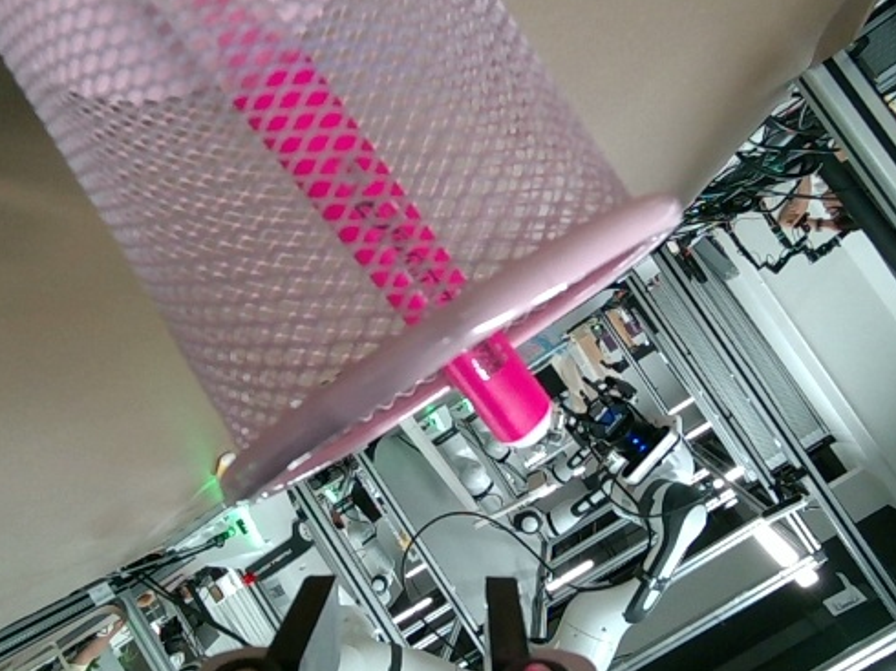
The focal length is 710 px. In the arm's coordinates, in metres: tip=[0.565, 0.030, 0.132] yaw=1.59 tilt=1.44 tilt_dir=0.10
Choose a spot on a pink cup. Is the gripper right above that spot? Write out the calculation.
Pink cup: at (160, 123)
Spot straight below the gripper: (88, 124)
Offset right in the picture ~ 0.024 m
Offset up in the picture ~ 0.073 m
Picture right, in the arm's axes = (cos(yaw), sin(yaw)) = (cos(1.59), sin(1.59)) = (-0.019, 1.000)
Picture up, in the arm's axes = (-sin(yaw), cos(yaw)) = (-1.000, -0.019)
Move = offset right * picture right + offset up * picture up = 0.024 * (-0.019, 1.000) + 0.073 * (-1.000, -0.019) = (-0.073, 0.023) m
New position = tip + move = (0.565, 0.030) + (-0.073, 0.023) = (0.492, 0.053) m
Distance to move = sqrt((-0.073)**2 + 0.023**2) = 0.077 m
Lined up (within 0.02 m)? 0.077 >= 0.02, so no
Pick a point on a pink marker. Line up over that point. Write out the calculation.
Pink marker: at (330, 170)
Spot straight below the gripper: (88, 124)
Offset right in the picture ~ 0.040 m
Offset up in the picture ~ 0.073 m (as if seen from straight overhead; perspective puts the point's pixel below the landing spot)
Picture right, in the arm's axes = (cos(yaw), sin(yaw)) = (cos(1.59), sin(1.59)) = (-0.019, 1.000)
Picture up, in the arm's axes = (-sin(yaw), cos(yaw)) = (-1.000, -0.019)
Move = offset right * picture right + offset up * picture up = 0.040 * (-0.019, 1.000) + 0.073 * (-1.000, -0.019) = (-0.074, 0.039) m
New position = tip + move = (0.565, 0.030) + (-0.074, 0.039) = (0.491, 0.069) m
Distance to move = sqrt((-0.074)**2 + 0.039**2) = 0.084 m
Lined up before moving (within 0.02 m)? 0.084 >= 0.02, so no
